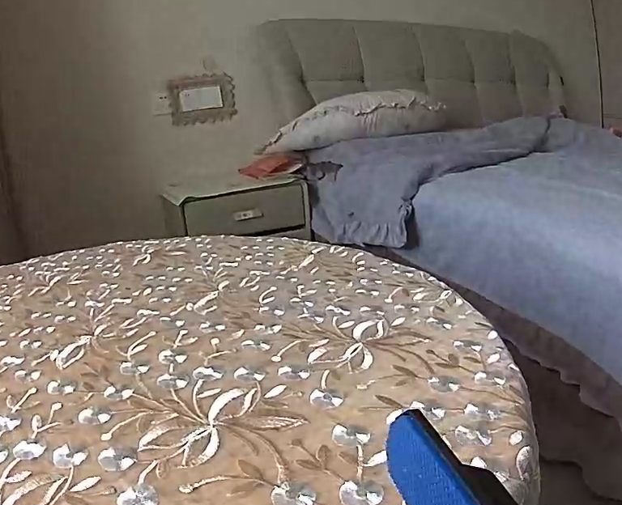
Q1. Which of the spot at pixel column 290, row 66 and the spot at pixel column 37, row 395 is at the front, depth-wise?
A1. the spot at pixel column 37, row 395

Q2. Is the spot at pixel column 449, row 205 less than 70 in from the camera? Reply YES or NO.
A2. YES

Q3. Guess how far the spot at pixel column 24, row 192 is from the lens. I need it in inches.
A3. 65 in

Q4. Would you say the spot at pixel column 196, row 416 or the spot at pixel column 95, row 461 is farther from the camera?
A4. the spot at pixel column 196, row 416

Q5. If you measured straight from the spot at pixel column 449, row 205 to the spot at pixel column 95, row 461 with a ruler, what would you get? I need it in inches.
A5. 42 in

